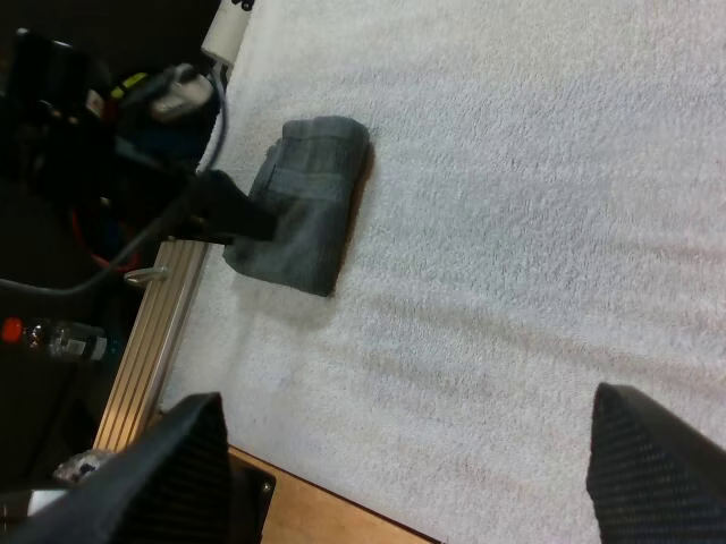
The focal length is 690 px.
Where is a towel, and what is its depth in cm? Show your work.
Location: (309, 172)
Endpoints: (276, 282), (320, 117)
Span in pixels = √((320 - 276)² + (282 - 117)²) = 171 px
True span ≈ 15.0 cm
Distance = focal length · true span / span in pixels = 690 · 15.0 / 171 = 60.5 cm
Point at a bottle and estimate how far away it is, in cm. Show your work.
Location: (61, 340)
Endpoints: (53, 359), (56, 321)
Span in pixels = √((56 - 53)² + (359 - 321)²) = 38 px
True span ≈ 6.7 cm
Distance = focal length · true span / span in pixels = 690 · 6.7 / 38 = 121.7 cm
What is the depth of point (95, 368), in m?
1.38
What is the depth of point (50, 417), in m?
1.35
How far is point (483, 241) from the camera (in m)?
0.49
